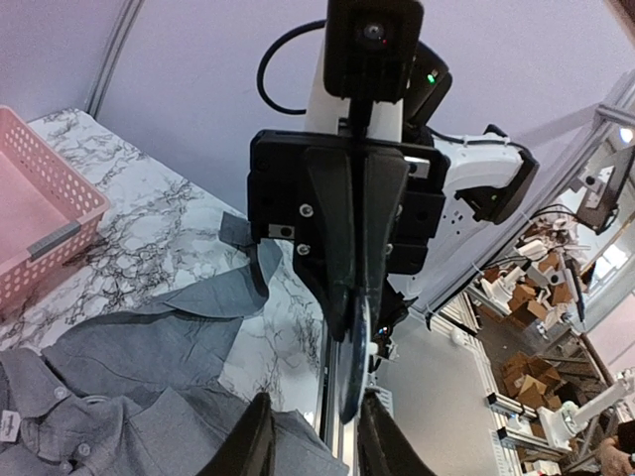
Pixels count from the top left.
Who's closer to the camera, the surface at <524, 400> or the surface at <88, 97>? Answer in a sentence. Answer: The surface at <88, 97> is closer to the camera.
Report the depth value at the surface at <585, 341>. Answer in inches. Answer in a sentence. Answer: Its depth is about 89.5in.
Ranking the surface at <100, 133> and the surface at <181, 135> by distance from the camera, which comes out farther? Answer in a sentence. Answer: The surface at <181, 135> sits farther back.
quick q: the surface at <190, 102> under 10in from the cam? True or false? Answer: false
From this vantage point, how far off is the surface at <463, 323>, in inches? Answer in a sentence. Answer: The camera is 39.6in from the surface at <463, 323>.
